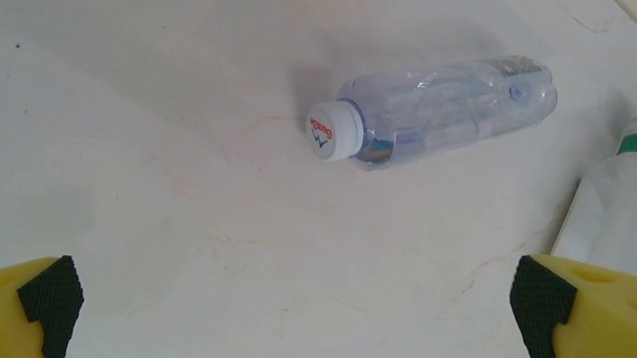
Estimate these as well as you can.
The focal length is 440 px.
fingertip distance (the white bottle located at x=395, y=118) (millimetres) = 156
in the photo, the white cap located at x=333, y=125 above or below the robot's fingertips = above
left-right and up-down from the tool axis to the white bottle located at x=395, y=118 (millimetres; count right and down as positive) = [+56, +32]
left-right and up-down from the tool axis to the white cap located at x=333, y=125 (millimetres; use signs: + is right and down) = [+22, +32]
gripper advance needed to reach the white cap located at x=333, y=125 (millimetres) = 134
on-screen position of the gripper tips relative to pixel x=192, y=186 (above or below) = below
